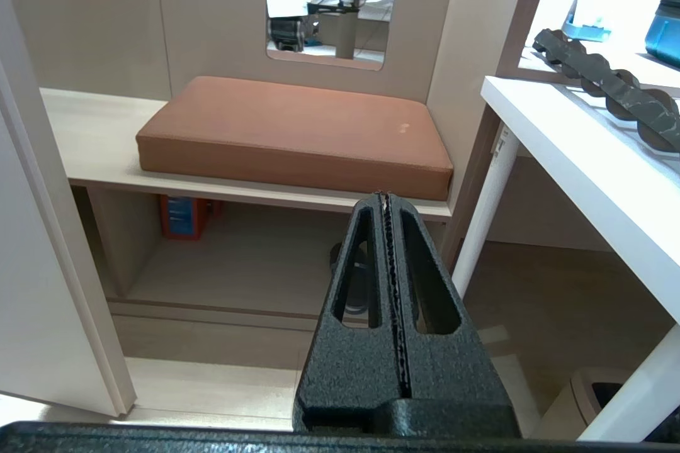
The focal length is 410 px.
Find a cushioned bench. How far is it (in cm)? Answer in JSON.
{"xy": [294, 133], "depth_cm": 91.2}
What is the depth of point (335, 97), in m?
1.14
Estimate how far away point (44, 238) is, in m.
0.58
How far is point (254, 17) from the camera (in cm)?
108.4
